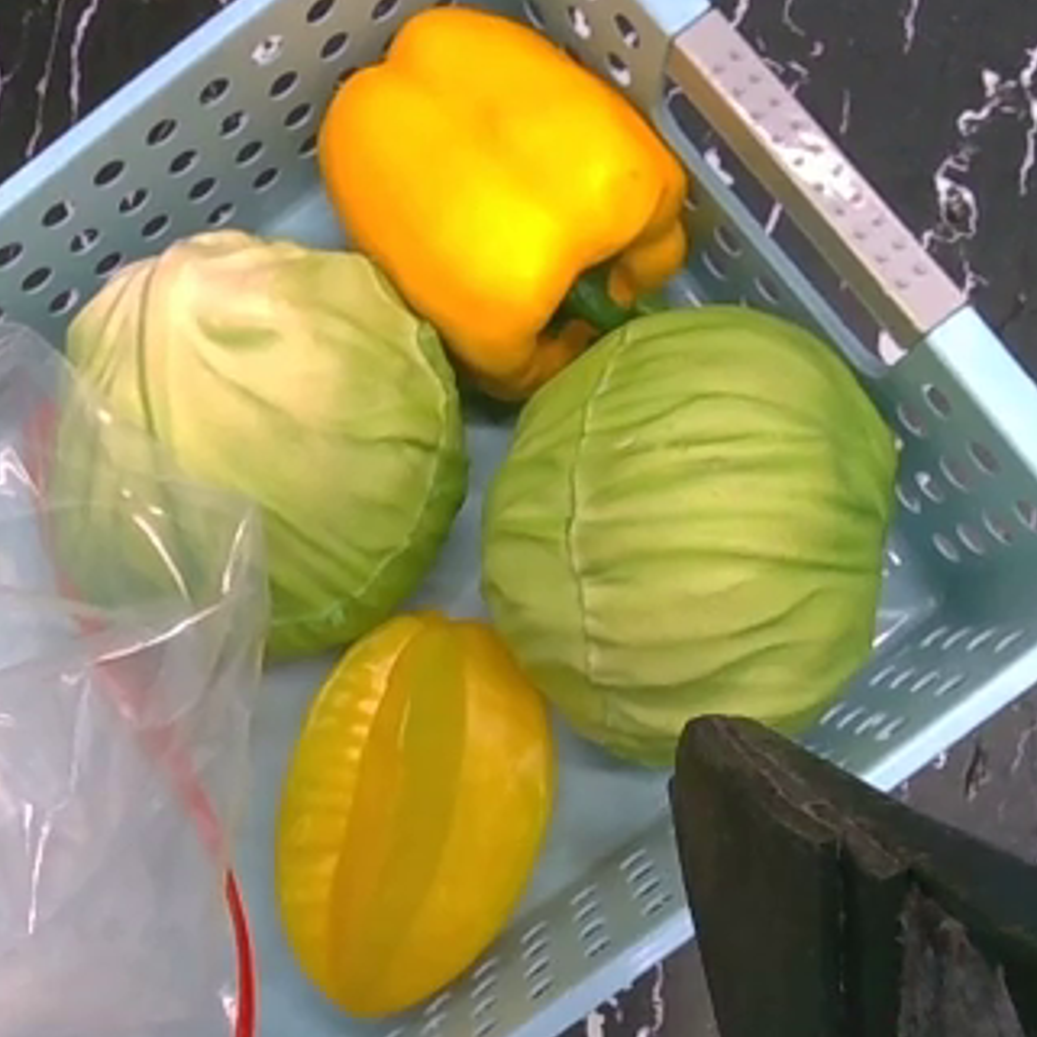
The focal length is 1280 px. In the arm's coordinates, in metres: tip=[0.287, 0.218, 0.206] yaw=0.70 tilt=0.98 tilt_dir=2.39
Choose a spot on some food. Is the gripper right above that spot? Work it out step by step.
Food: pixel (424, 760)
Spot straight below the gripper: (441, 727)
Error right in the picture ≈ -0.004 m
Error up in the picture ≈ -0.007 m
Picture right, in the arm's axes = (cos(yaw), sin(yaw)) = (cos(0.70), sin(0.70)) = (0.765, 0.644)
Picture up, in the arm's axes = (-sin(yaw), cos(yaw)) = (-0.644, 0.765)
Move = error right · picture right + error up · picture up = -0.004 · (0.765, 0.644) + (-0.007) · (-0.644, 0.765) = (0.001, -0.008) m
Target = tip + move = (0.287, 0.218) + (0.001, -0.008) = (0.288, 0.210) m
Distance to move = √(0.001² + (-0.008)²) = 0.008 m
Lined up (within 0.02 m)? 0.008 < 0.02, so yes
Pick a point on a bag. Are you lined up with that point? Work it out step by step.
Bag: pixel (101, 867)
Spot straight below the gripper: (441, 727)
Error right in the picture ≈ -0.072 m
Error up in the picture ≈ -0.030 m
Picture right, in the arm's axes = (cos(yaw), sin(yaw)) = (cos(0.70), sin(0.70)) = (0.765, 0.644)
Picture up, in the arm's axes = (-sin(yaw), cos(yaw)) = (-0.644, 0.765)
Move = error right · picture right + error up · picture up = -0.072 · (0.765, 0.644) + (-0.030) · (-0.644, 0.765) = (-0.036, -0.069) m
Target = tip + move = (0.287, 0.218) + (-0.036, -0.069) = (0.251, 0.149) m
Distance to move = √((-0.036)² + (-0.069)²) = 0.078 m
Lined up (within 0.02 m)? 0.078 ≥ 0.02, so no
